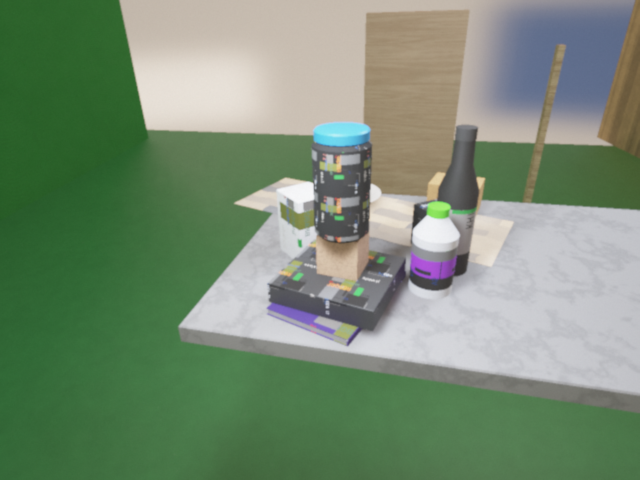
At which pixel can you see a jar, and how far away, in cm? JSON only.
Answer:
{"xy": [341, 181], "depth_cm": 51.2}

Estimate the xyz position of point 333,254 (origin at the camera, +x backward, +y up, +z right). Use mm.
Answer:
(-582, -20, 19)

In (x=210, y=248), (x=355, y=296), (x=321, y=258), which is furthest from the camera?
(x=210, y=248)

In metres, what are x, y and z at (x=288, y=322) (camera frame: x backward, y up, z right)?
(-0.579, -0.114, -0.043)

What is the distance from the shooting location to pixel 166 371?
1.777 meters

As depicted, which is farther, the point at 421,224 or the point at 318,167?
the point at 421,224

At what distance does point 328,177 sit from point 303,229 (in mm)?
188

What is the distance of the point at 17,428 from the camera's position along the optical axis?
1.540 m

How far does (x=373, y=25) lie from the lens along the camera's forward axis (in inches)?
78.80

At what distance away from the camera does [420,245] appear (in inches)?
23.37

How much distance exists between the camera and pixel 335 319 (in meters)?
0.562

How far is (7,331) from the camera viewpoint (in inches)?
80.21

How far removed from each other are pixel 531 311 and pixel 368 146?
12.98 inches

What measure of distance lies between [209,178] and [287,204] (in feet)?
11.438

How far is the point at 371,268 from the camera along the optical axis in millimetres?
618

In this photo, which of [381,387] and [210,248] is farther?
[210,248]

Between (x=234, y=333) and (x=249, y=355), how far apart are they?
1.357m

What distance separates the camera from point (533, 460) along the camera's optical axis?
1.382m
